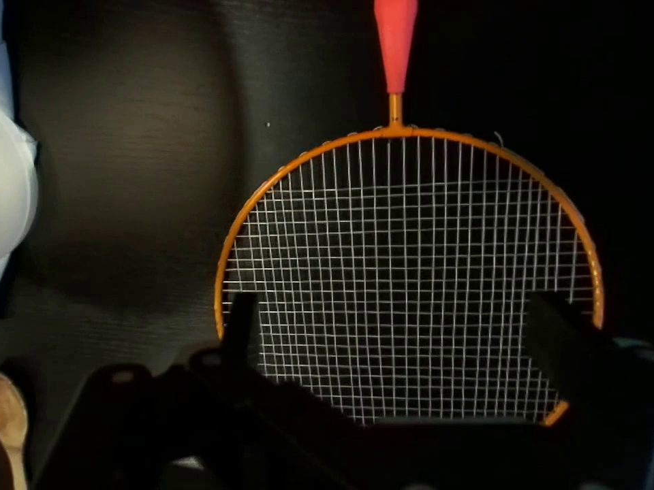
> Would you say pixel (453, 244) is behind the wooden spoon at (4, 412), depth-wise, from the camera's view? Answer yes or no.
No
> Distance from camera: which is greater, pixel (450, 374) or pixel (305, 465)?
The more distant is pixel (450, 374).
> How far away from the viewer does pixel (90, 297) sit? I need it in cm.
Looks like 42.1 cm.
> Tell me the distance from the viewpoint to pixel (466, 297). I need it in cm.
The depth is 38.7 cm.
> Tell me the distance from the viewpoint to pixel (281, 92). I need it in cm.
Somewhere near 35.8 cm.
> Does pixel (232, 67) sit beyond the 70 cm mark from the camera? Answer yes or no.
No
